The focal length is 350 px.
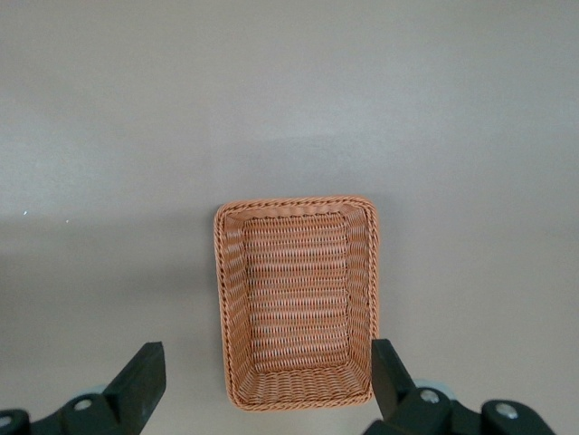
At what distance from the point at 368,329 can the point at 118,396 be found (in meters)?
0.486

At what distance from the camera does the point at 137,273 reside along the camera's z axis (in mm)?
584

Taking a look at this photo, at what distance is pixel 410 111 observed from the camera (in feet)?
1.829

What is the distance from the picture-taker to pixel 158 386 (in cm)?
14.2

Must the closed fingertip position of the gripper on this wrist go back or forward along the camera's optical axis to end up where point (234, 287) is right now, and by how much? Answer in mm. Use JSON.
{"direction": "forward", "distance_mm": 385}

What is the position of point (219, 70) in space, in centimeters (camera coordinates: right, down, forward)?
(-11.3, -23.1, 54.3)

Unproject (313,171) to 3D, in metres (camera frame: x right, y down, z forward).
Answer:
(0.035, -0.076, 0.569)

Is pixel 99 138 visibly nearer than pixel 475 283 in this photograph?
Yes

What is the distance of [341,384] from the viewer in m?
0.559

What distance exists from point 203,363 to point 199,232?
232 mm

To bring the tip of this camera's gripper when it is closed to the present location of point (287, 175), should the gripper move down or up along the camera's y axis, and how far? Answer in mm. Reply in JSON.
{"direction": "up", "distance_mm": 130}

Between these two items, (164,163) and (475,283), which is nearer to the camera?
(164,163)

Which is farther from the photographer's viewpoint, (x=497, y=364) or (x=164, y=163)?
(x=497, y=364)

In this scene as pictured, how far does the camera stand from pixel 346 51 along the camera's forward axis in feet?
1.780

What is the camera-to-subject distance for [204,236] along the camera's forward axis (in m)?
0.577

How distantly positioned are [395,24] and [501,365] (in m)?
0.609

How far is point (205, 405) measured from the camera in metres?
0.618

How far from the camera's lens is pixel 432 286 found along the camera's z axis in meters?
0.600

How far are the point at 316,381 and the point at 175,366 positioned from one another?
9.68 inches

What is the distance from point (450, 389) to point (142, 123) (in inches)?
27.48

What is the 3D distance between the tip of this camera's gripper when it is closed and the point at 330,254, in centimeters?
42.0

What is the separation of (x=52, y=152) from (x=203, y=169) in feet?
0.791

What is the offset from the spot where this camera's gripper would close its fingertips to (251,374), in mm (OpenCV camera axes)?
(-56, 201, 420)

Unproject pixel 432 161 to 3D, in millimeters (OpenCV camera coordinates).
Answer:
(230, -93, 570)

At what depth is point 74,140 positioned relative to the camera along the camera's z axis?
551mm
